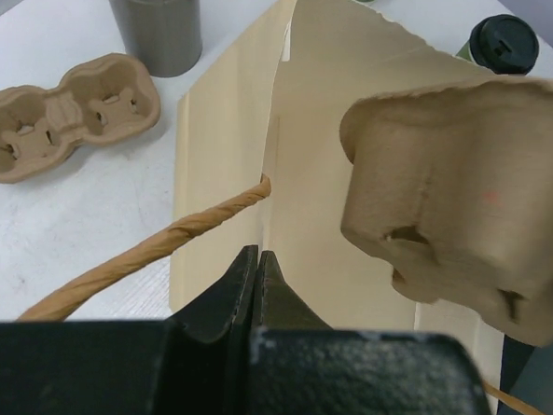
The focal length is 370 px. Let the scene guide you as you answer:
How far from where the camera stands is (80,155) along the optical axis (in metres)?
0.458

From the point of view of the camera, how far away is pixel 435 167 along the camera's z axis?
121 millimetres

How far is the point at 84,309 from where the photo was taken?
1.382ft

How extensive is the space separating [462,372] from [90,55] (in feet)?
1.880

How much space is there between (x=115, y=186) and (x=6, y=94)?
0.152 meters

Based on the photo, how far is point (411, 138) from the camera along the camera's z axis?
125mm

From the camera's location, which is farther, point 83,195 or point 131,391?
point 83,195

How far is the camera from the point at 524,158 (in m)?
0.105

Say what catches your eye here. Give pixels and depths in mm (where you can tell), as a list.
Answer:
- grey cup [157,25]: 406 mm
- twisted paper handle [162,242]

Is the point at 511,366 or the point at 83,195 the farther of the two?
the point at 511,366

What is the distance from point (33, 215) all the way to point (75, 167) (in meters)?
0.076

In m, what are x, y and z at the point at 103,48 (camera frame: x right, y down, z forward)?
(-0.236, -0.217, 0.495)

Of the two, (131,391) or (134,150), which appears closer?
(131,391)

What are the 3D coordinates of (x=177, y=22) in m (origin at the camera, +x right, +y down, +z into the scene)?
(-0.112, -0.209, 0.416)

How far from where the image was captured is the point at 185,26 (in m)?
0.430

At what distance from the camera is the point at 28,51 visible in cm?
47.6

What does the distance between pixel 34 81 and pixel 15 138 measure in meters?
0.086

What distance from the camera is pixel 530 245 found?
0.343 ft
